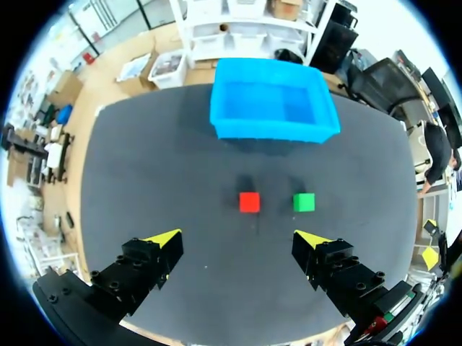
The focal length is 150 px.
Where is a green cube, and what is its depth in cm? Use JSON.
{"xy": [303, 202], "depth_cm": 24.0}
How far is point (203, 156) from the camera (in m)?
0.280
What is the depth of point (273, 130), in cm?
24.6
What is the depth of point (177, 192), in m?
0.267
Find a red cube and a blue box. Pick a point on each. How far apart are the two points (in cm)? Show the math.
Red cube: at (250, 202), depth ≈ 23.9 cm
Blue box: at (274, 129), depth ≈ 24.3 cm
Difference in the image plane ≈ 12.8 cm
Depth difference = 24.3 − 23.9 = 0.4 cm
Distance = √(difference in the image plane² + depth difference²) = √(12.8² + 0.4²) = 12.8 cm
